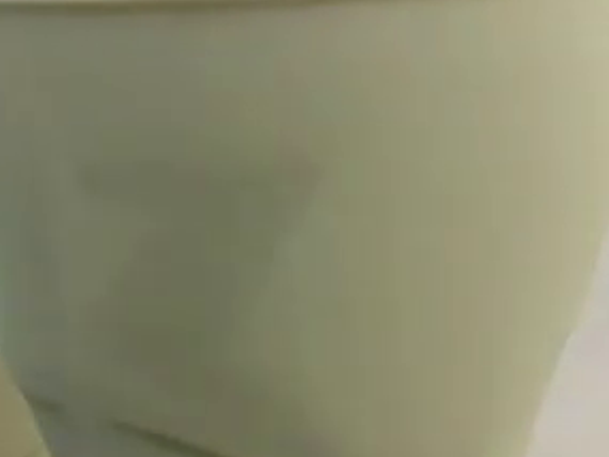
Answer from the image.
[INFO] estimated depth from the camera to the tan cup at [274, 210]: 2.4 inches
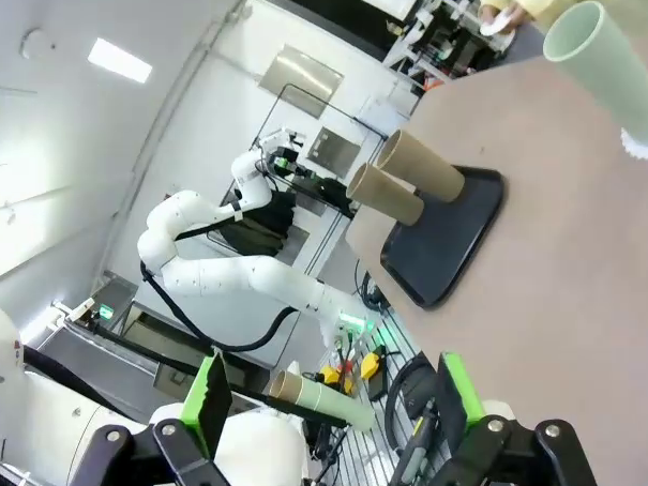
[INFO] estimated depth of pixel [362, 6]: 159.7 inches
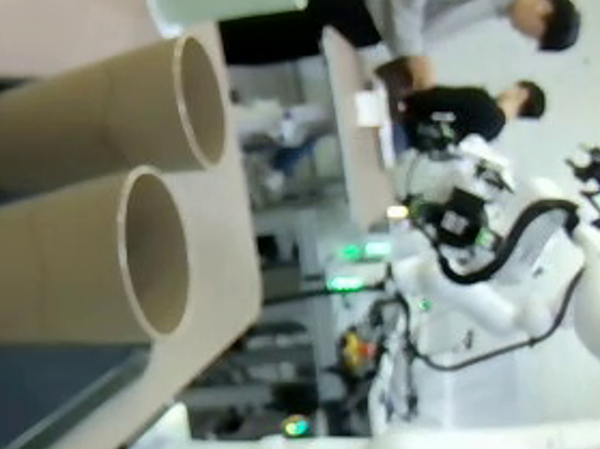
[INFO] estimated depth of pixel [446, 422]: 94.2 inches
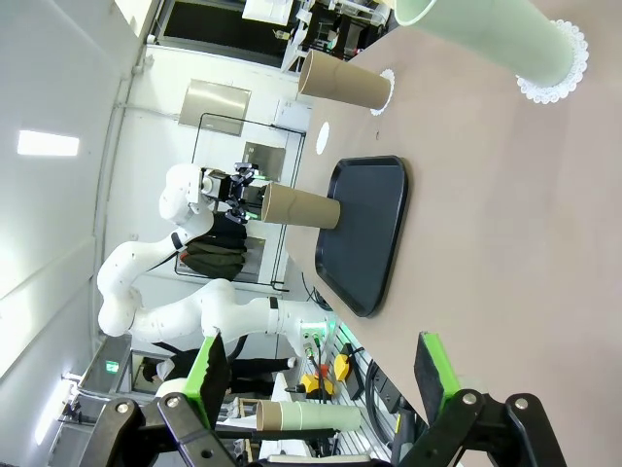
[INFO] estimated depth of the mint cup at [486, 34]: 8.4 inches
